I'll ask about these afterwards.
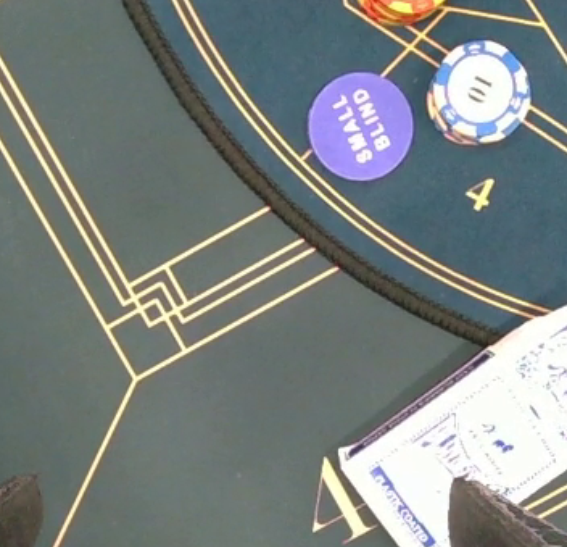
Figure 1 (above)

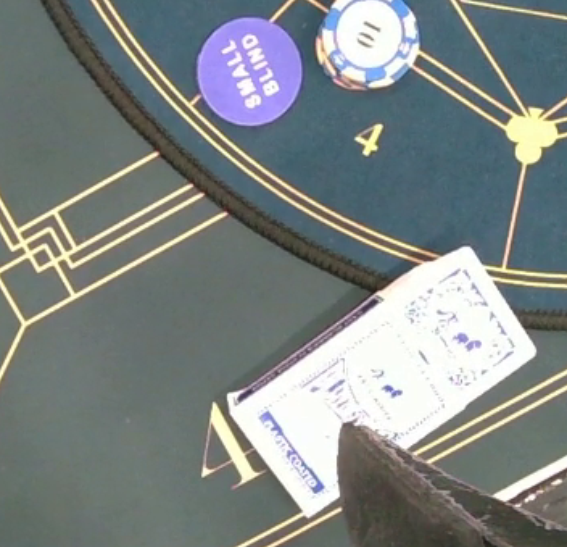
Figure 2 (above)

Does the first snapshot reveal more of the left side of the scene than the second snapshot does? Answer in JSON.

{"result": "yes"}

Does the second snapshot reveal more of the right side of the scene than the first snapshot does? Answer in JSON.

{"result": "yes"}

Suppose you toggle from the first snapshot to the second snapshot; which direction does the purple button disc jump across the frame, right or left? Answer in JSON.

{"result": "left"}

